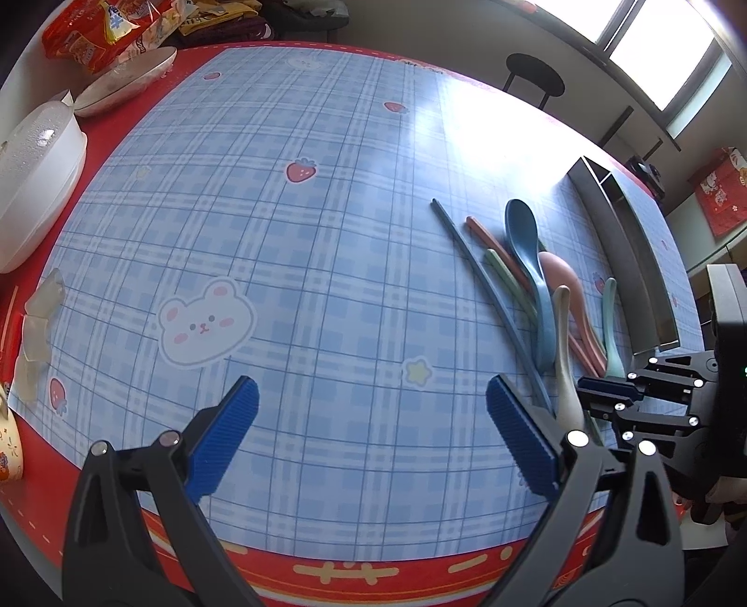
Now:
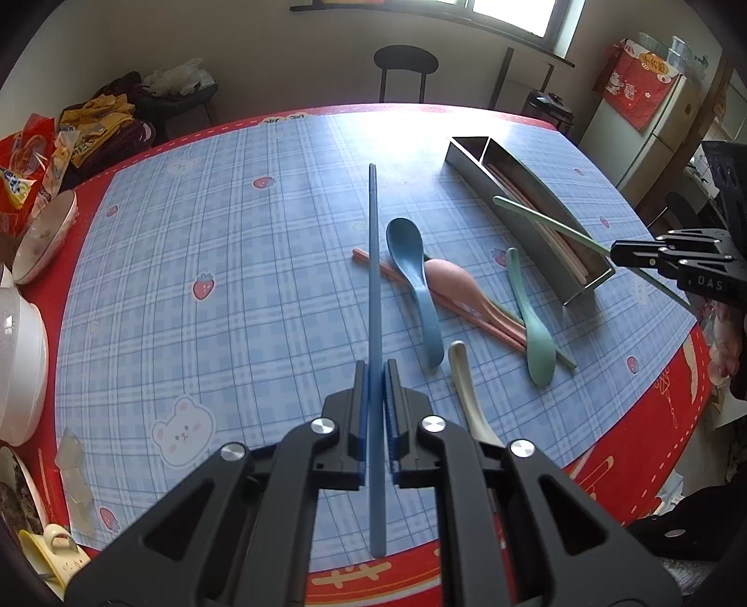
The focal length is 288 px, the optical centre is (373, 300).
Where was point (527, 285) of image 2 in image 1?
[614, 321]
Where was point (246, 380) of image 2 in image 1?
[320, 289]
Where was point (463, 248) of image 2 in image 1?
[573, 258]
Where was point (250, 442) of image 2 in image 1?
[295, 364]
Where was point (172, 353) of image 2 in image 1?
[232, 225]
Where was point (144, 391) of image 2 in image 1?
[173, 256]
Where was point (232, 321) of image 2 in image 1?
[325, 217]
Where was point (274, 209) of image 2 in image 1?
[404, 134]
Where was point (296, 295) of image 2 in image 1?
[410, 222]
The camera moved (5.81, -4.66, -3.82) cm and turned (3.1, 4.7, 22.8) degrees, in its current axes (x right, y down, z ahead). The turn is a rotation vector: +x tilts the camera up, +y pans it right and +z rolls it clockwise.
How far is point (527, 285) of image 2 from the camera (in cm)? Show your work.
Match in image 1: (614, 321)
Lens distortion: too large to triangulate
Depth by eye ~ 28.9 cm
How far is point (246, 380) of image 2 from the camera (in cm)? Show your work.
Match in image 1: (320, 289)
Lens distortion: too large to triangulate
Depth by eye ~ 21.2 cm
